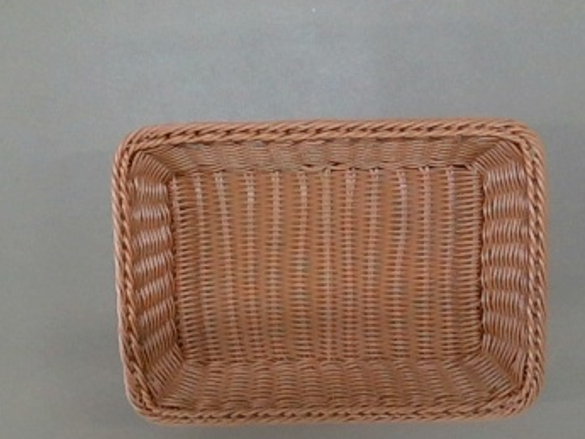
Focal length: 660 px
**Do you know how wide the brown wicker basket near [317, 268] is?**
The brown wicker basket near [317, 268]: about 0.240 metres.

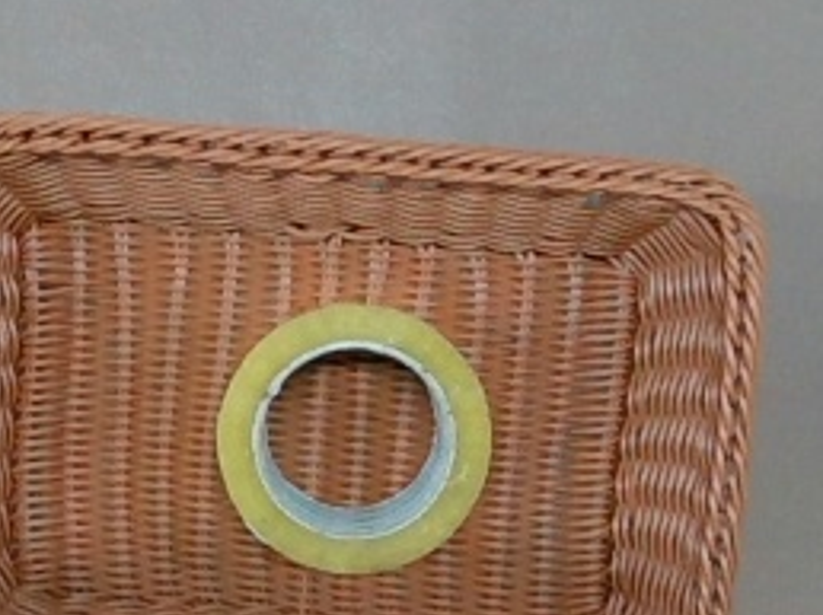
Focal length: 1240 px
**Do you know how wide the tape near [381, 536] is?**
The tape near [381, 536]: about 0.111 metres.

